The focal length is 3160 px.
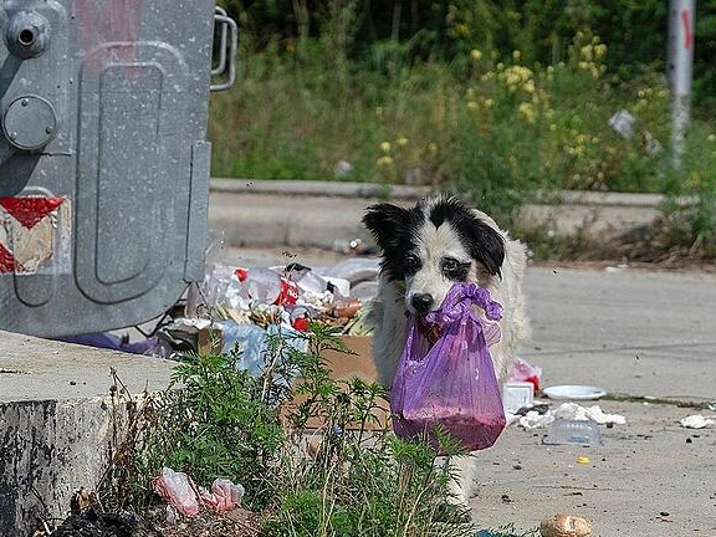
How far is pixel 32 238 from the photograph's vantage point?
508 inches

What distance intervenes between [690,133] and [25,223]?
1176 centimetres

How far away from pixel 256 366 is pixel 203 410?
366cm

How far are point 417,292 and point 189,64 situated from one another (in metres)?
2.74

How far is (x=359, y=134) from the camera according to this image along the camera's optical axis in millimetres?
28875

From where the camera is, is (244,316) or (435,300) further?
(244,316)

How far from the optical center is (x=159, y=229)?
13124 millimetres

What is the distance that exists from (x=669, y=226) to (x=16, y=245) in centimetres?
1030

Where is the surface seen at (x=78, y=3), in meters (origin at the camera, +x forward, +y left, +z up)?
(12.62, 1.12, 1.06)

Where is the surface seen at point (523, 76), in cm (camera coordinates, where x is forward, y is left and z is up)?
(2636, -138, 160)

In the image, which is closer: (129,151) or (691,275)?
(129,151)

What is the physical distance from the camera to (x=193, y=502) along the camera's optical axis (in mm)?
8351

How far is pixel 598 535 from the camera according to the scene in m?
9.76

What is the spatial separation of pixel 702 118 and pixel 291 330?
65.3 feet

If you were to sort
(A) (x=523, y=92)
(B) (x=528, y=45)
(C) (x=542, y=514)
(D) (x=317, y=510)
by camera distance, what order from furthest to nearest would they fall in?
(B) (x=528, y=45) → (A) (x=523, y=92) → (C) (x=542, y=514) → (D) (x=317, y=510)

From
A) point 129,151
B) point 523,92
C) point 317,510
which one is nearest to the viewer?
point 317,510

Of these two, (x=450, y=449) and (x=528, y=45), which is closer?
(x=450, y=449)

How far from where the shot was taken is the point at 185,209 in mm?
13163

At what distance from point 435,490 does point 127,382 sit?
127cm

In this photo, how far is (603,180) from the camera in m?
24.5

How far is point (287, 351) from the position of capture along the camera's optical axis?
9.67 m

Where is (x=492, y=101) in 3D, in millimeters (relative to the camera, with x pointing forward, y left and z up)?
(25658, -1096, 1358)

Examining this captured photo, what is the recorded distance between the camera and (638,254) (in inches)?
900
